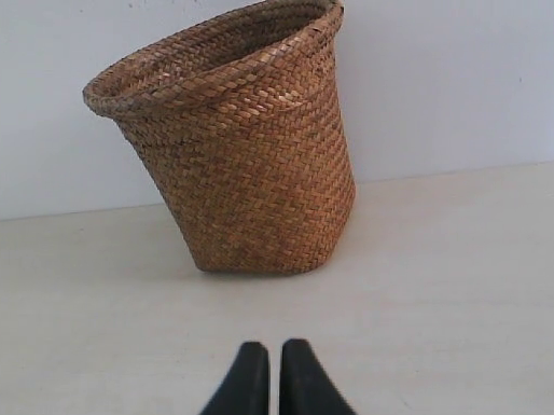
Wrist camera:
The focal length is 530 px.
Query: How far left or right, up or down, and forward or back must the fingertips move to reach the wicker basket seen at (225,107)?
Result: left: 0.04 m; up: 0.02 m; forward: 0.35 m
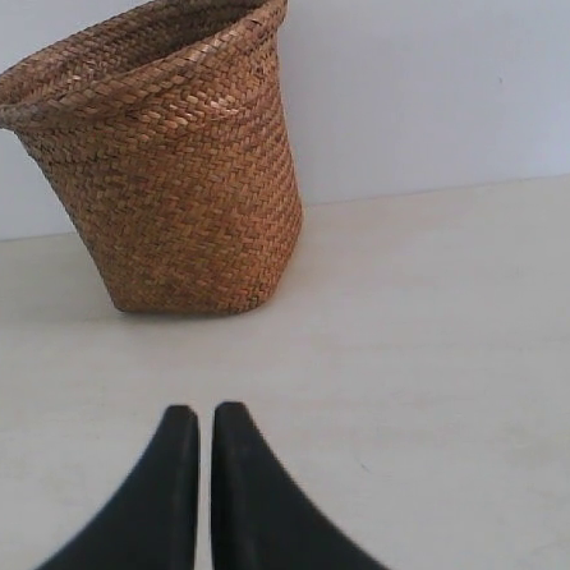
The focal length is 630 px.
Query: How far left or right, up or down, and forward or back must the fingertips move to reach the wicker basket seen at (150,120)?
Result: left: 0.03 m; up: 0.02 m; forward: 0.35 m
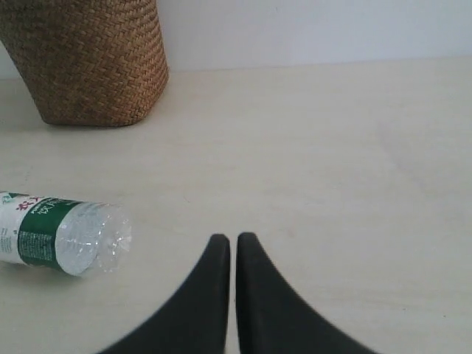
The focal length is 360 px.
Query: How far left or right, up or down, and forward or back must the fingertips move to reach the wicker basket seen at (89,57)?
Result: left: 0.18 m; up: 0.04 m; forward: 0.37 m
